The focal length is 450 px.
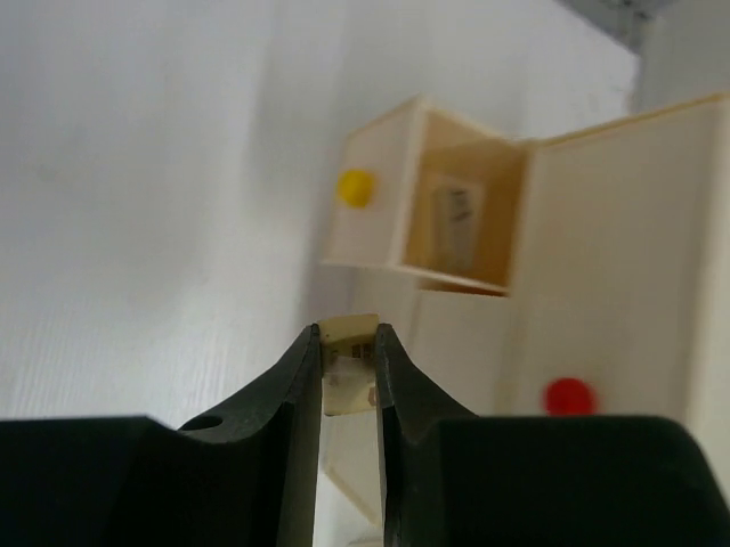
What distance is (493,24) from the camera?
0.414m

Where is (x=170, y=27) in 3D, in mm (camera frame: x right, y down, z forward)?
(-125, -158, 282)

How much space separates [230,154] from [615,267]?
0.795 ft

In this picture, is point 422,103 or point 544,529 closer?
point 544,529

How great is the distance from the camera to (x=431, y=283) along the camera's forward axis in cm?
26.7

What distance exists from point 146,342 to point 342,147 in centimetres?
19.5

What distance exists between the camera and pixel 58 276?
258mm

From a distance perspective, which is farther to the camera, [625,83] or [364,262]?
[625,83]

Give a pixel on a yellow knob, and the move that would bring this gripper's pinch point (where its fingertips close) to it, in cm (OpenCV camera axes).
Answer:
(355, 187), offset (0.0, -6.1, 6.1)

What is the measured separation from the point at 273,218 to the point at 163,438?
0.293m

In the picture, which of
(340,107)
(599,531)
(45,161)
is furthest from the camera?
(340,107)

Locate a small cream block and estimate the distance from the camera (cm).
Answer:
(350, 361), 13.9 cm

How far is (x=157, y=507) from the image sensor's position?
0.035 metres

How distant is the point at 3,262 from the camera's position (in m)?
0.246

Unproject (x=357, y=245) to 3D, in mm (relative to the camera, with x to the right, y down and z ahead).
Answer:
(-5, -15, 213)

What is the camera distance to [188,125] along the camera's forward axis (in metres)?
0.290

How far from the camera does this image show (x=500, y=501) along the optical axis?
30 mm

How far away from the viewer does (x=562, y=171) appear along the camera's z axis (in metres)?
0.196

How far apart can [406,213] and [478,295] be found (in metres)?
0.070
